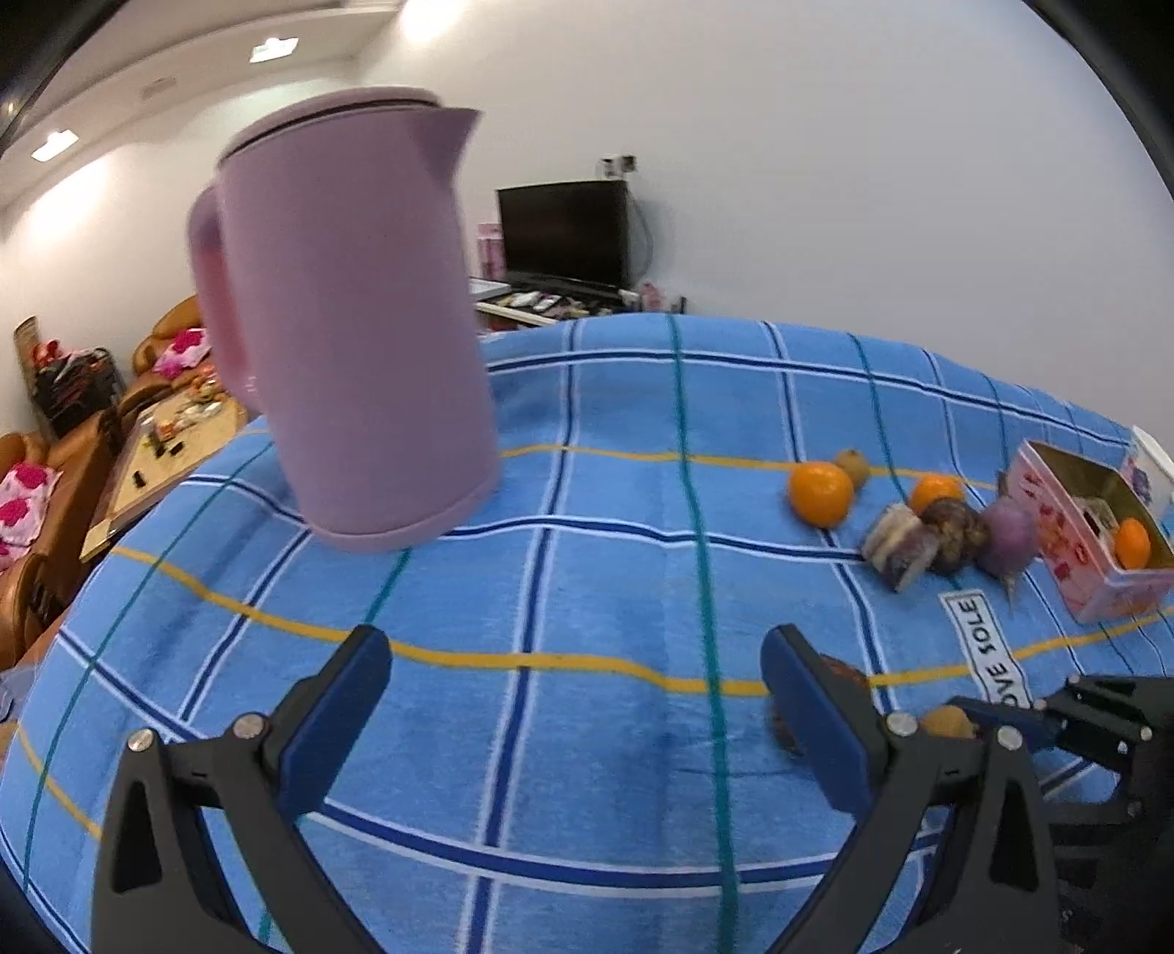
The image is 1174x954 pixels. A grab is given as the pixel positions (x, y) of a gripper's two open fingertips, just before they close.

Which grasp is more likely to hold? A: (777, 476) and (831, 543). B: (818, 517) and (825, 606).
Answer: A

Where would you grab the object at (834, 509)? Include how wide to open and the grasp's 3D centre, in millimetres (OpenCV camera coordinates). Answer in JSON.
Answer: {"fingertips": [[774, 520], [860, 500]], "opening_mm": 69, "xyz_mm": [140, 4, 228]}

